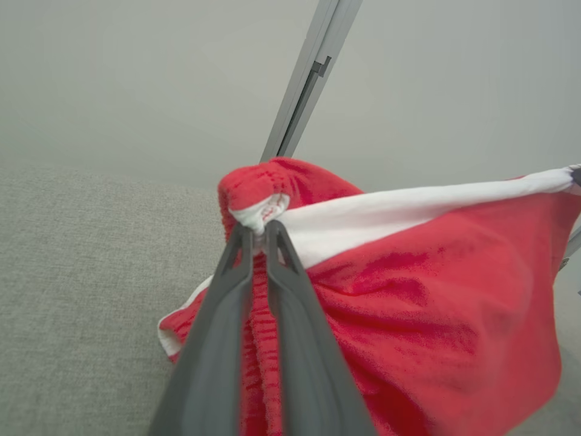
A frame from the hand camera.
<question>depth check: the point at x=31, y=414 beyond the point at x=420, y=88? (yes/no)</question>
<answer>No.</answer>
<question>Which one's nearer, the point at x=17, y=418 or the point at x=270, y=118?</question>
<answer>The point at x=17, y=418.</answer>
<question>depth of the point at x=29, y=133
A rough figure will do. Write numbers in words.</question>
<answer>Four hundred sixty millimetres.</answer>
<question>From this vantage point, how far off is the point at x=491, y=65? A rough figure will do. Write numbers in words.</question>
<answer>Five hundred seventy-three millimetres.</answer>
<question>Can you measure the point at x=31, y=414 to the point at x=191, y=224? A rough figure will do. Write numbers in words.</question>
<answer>One hundred fifty-two millimetres.</answer>
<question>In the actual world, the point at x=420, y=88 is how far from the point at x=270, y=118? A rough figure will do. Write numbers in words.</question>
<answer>Two hundred ninety-six millimetres.</answer>
